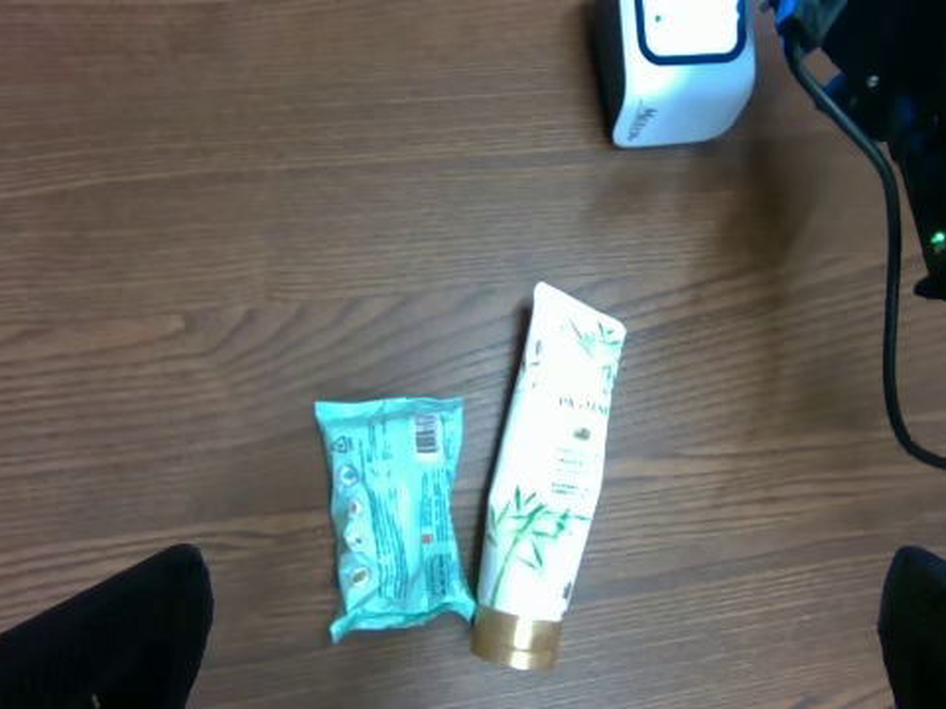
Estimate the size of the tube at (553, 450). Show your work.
Physical size ≈ 20.3 cm
Edge pixels: (506, 664), (586, 306)
Apparent size = √((586 - 506)² + (664 - 306)²) = 367 px
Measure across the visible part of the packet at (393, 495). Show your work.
Physical size ≈ 12.6 cm
Edge pixels: (388, 400), (402, 626)
Apparent size = √((402 - 388)² + (626 - 400)²) = 226 px
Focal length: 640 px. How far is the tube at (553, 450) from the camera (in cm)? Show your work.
Depth = focal length · physical size / apparent size = 640 · 20.3 / 367 = 35.4 cm
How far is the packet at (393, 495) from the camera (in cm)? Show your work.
Depth = focal length · physical size / apparent size = 640 · 12.6 / 226 = 35.7 cm
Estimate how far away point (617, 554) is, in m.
0.395
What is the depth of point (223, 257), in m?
0.387
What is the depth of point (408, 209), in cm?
41.3
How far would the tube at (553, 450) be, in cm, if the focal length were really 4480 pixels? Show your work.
Depth = focal length · physical size / apparent size = 4480 · 20.3 / 367 = 247.8 cm
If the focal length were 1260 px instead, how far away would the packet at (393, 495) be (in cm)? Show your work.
Depth = focal length · physical size / apparent size = 1260 · 12.6 / 226 = 70.2 cm
